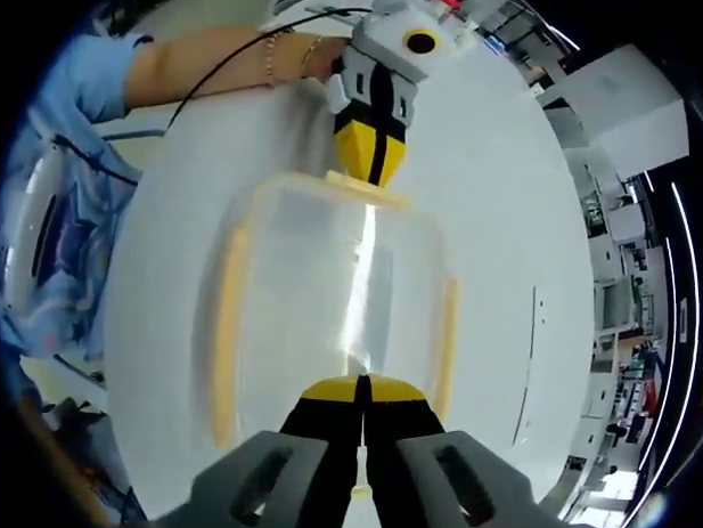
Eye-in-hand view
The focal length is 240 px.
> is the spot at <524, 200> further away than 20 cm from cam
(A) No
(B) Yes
(B) Yes
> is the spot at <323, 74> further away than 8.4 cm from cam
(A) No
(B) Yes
(B) Yes
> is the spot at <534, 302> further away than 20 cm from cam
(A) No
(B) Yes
(B) Yes
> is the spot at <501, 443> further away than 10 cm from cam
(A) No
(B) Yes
(B) Yes
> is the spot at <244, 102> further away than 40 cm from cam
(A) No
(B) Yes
(A) No
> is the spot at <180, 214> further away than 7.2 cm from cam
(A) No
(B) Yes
(B) Yes
